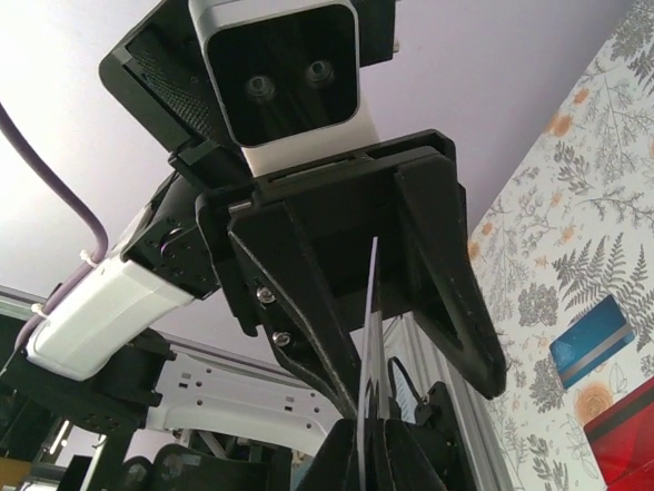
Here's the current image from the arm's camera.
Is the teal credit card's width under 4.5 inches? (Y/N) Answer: Y
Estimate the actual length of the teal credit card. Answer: 3.2 inches
